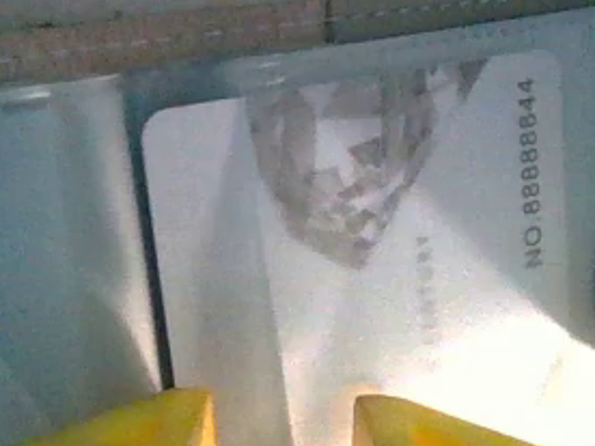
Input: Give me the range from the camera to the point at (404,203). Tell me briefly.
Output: The distance between the lens and the point at (404,203) is 10.9 centimeters.
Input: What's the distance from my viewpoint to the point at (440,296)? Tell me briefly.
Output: Relative to the camera, the point at (440,296) sits at a depth of 11.3 centimeters.
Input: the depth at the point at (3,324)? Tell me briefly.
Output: The point at (3,324) appears at a camera distance of 9.4 centimeters.
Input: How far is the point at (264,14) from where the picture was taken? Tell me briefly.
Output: Relative to the camera, the point at (264,14) sits at a depth of 9.8 centimeters.
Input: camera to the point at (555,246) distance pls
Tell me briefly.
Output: The camera sees the point at (555,246) at a depth of 11.8 centimeters.
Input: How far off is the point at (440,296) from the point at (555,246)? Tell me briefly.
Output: The point at (555,246) and the point at (440,296) sit about 1.9 centimeters from each other.
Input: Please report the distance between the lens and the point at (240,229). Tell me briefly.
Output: In this image, the depth of the point at (240,229) is roughly 10.2 centimeters.
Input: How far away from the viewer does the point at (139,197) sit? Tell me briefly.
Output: The point at (139,197) sits 9.7 centimeters from the camera.
